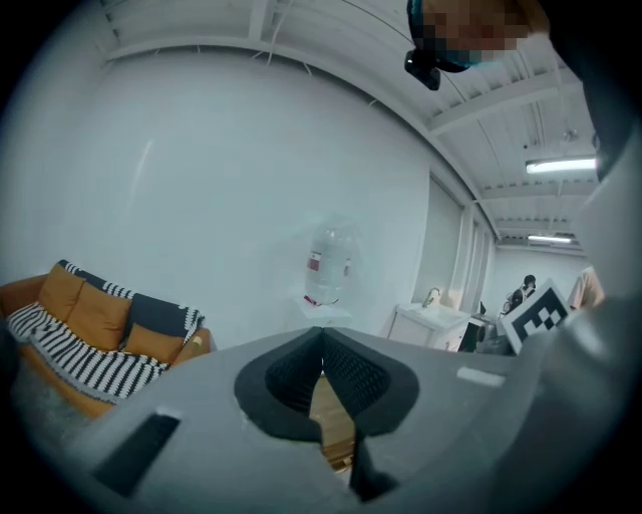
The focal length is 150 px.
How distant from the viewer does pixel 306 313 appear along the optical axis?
30.04 inches

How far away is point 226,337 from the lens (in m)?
0.858

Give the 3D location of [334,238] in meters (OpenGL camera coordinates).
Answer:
(0.071, 0.092, -0.837)

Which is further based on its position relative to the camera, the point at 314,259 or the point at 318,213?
the point at 318,213

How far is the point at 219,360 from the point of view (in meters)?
0.060

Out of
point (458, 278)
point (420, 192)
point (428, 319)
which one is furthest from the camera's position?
point (458, 278)

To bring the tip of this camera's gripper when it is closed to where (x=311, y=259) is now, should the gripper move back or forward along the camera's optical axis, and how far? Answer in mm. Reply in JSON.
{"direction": "forward", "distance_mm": 751}

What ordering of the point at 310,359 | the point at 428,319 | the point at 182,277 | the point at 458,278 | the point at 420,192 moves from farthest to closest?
the point at 458,278 → the point at 420,192 → the point at 428,319 → the point at 182,277 → the point at 310,359

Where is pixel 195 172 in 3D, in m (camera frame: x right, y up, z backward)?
(-0.788, 0.515, -0.708)

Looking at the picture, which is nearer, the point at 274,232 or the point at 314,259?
the point at 314,259

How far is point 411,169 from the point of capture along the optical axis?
1.395 meters

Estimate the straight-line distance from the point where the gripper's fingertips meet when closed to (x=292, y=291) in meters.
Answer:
0.935

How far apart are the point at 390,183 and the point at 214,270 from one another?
1580 millimetres

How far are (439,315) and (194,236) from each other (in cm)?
228.2

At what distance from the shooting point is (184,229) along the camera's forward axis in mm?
722

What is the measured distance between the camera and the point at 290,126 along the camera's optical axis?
897 millimetres

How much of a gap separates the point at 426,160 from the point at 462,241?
74.09 inches

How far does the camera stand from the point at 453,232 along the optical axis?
7.227ft

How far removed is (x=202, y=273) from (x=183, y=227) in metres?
0.307

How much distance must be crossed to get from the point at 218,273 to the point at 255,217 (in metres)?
0.418

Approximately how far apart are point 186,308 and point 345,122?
1841 mm

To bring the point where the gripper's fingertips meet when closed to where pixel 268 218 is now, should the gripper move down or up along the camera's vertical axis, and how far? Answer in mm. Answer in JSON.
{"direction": "up", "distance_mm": 284}

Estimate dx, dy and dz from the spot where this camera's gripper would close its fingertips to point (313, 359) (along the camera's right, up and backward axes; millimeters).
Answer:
(-14, -19, 17)

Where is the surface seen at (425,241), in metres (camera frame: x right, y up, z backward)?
(1.352, 0.176, -1.745)

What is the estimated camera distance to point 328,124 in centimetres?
100.0

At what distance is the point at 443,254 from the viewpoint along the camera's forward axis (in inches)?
79.17

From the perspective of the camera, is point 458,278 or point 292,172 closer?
point 292,172
